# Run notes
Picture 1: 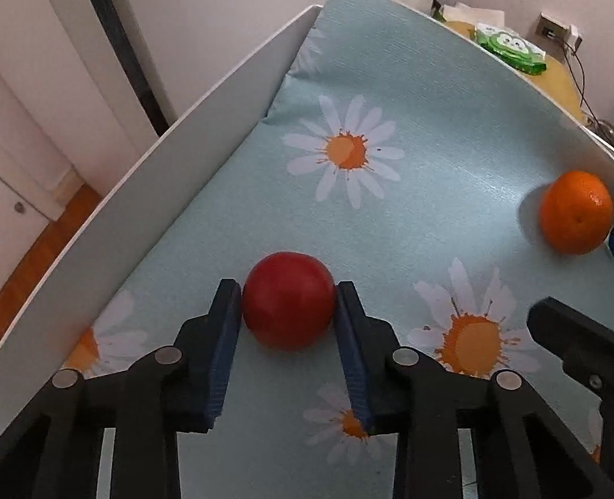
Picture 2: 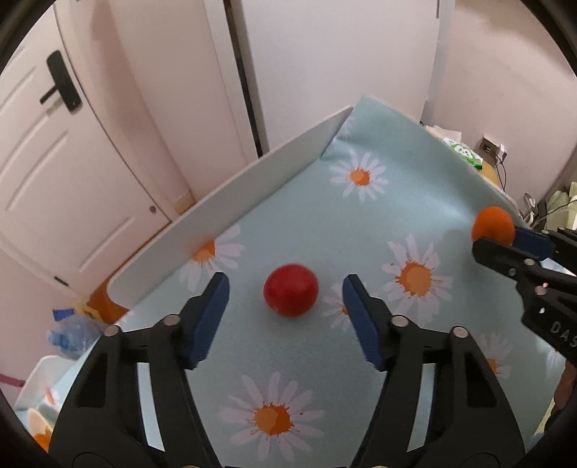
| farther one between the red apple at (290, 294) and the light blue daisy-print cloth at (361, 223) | light blue daisy-print cloth |
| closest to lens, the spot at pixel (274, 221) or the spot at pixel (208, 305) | spot at pixel (208, 305) |
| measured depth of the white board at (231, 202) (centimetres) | 15.7 |
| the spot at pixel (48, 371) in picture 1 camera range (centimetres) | 10.9 |
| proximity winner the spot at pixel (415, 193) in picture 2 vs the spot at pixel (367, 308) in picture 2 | spot at pixel (367, 308) in picture 2 |
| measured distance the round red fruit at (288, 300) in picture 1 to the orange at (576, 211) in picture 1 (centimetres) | 11.9 |
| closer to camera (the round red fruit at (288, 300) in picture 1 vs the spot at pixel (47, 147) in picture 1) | round red fruit at (288, 300) in picture 1 |
